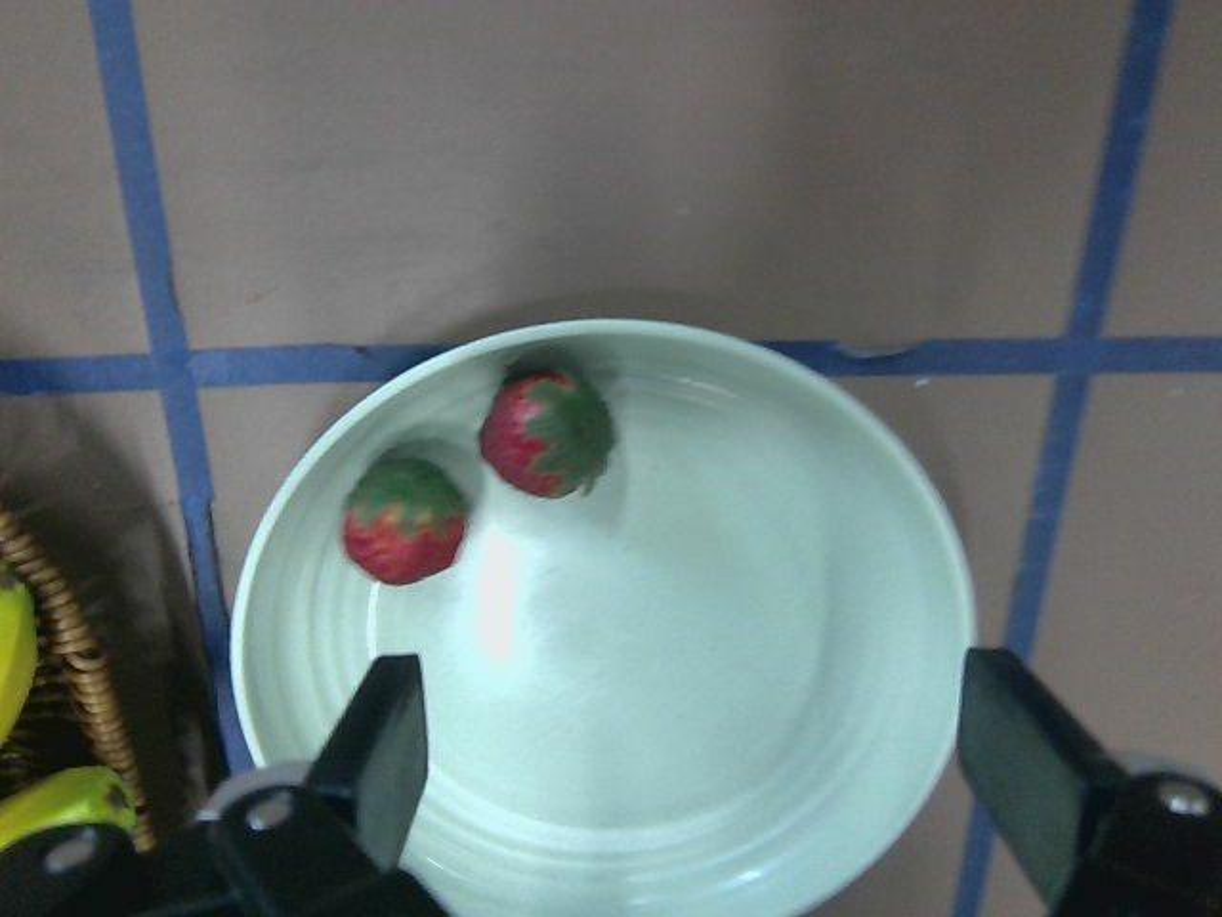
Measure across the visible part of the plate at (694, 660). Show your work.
Real span ~ 19.0 cm
Opposite edges: (233, 618), (972, 618)
Span in the image = 972 - 233 = 739 px
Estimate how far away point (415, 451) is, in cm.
22.6
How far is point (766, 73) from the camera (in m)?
0.208
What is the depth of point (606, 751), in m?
0.267
